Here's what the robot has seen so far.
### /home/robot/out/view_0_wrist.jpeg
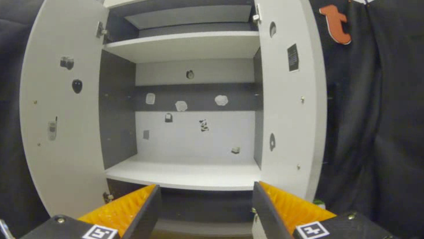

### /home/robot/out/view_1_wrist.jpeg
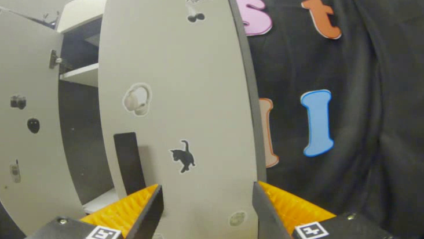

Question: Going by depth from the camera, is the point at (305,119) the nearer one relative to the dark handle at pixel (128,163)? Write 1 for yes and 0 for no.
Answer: 0

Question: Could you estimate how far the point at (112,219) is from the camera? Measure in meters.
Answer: 0.086

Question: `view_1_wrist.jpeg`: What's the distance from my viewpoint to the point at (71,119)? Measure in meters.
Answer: 0.431

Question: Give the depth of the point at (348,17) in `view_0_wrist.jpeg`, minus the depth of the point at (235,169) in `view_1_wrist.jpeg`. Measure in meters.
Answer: 0.374

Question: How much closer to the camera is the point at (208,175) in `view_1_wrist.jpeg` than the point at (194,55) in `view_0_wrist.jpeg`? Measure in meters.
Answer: 0.319

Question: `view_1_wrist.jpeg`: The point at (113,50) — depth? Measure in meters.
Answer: 0.228

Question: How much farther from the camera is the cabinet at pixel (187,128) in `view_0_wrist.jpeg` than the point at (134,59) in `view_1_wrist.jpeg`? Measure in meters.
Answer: 0.503

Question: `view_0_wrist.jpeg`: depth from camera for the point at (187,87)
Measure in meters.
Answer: 0.728

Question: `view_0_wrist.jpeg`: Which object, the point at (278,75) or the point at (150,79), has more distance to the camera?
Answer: point at (150,79)

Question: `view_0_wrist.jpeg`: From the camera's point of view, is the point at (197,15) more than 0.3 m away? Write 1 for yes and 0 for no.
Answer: 1

